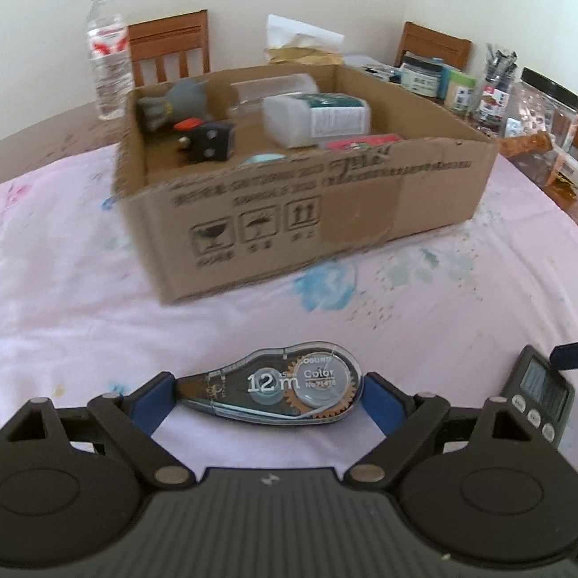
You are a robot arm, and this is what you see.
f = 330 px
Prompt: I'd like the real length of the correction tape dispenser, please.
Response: ~8.2 cm.

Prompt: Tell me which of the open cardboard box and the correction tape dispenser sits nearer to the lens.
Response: The correction tape dispenser.

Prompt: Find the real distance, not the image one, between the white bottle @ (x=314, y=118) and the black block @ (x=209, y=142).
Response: ~8.7 cm.

